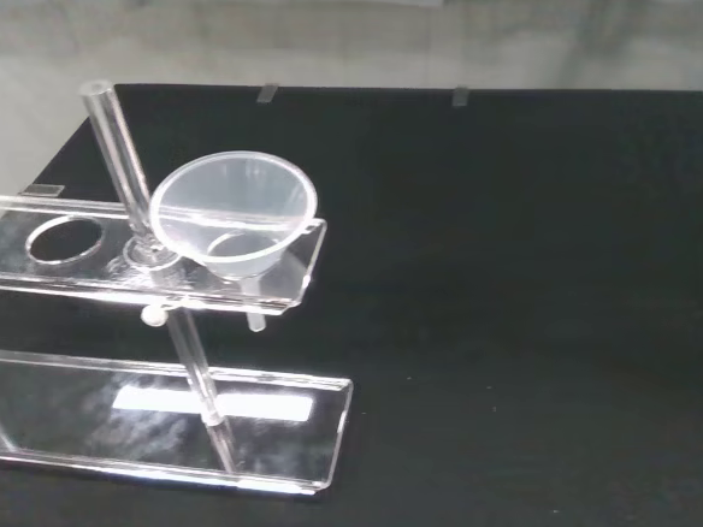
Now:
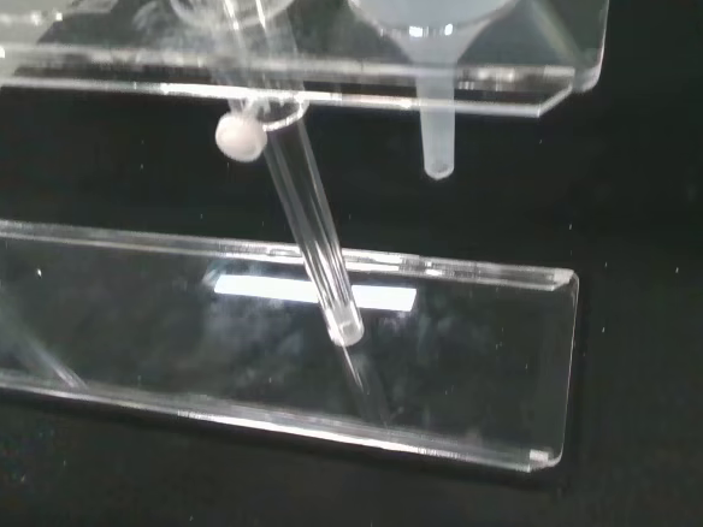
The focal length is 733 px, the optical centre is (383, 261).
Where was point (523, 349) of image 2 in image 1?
[317, 425]
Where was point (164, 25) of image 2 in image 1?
[122, 269]
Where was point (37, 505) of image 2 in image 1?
[16, 526]
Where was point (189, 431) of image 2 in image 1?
[112, 480]
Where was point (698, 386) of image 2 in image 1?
[409, 443]
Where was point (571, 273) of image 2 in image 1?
[349, 381]
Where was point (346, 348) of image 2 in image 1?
[212, 427]
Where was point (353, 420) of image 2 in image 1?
[213, 470]
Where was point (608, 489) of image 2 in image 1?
[352, 499]
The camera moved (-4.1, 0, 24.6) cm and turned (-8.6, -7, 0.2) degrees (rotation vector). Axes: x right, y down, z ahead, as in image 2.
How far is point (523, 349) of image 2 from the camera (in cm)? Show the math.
Match in image 1: (317, 425)
Lens distortion: small
With the camera's turn undone = (317, 425) rotated by (8.6, 7, -0.2) degrees = (408, 312)
Disparity in x = 408 - 523 = -115 px
Pixels from centre = 408 - 383 = 25 px
Depth = (focal length * move right - pixels from centre * move ahead) / disparity = (733 * (-4.1) - 25 * 24.6) / (-115) = (-3005.3 - 615) / (-115) = -3620.3 / (-115) = 31.5 cm
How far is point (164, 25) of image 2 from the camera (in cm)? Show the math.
Match in image 1: (122, 269)
Lens distortion: small
With the camera's turn undone = (122, 269) rotated by (8.6, 7, -0.2) degrees = (217, 161)
Disparity in y = 161 - 25 = 136 px
Pixels from centre = 161 - 261 = -100 px
Depth = (focal length * move down - pixels from centre * move ahead) / disparity = (733 * 0 - (-100) * 24.6) / 136 = (0 - (-2460)) / 136 = 2460 / 136 = 18.1 cm
